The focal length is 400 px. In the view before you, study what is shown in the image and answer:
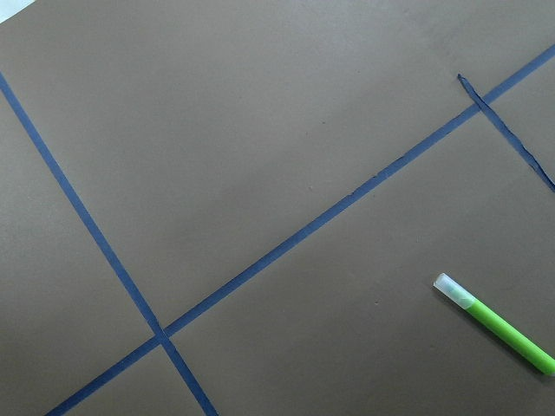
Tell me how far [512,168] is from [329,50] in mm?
224

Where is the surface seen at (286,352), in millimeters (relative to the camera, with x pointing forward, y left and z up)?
(388, -8, -137)

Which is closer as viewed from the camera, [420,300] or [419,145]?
[420,300]

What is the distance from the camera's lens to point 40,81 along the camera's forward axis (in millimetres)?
449

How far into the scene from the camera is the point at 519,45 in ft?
1.396

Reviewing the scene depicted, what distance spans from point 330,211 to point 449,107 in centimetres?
16.6

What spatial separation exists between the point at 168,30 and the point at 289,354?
1.212 feet

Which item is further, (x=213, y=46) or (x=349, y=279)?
(x=213, y=46)

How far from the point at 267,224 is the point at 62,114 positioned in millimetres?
257

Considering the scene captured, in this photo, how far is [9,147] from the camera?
0.438m

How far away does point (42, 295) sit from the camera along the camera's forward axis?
41.0 cm

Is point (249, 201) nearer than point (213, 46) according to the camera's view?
Yes

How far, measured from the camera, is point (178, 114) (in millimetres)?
434

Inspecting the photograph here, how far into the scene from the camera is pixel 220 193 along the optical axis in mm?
417

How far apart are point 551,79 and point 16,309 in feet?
1.970

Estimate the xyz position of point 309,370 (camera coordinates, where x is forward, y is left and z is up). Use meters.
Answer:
(0.384, -0.030, -0.153)

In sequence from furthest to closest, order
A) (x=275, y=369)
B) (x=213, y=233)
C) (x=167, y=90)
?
(x=167, y=90) > (x=213, y=233) > (x=275, y=369)

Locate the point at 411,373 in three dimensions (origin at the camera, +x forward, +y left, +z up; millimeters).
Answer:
(379, -125, -153)

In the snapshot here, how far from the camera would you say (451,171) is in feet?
1.338

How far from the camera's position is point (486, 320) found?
375mm

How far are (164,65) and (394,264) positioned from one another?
1.062 feet

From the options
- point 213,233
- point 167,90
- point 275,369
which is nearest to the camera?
point 275,369

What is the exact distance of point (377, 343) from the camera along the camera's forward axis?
385 mm
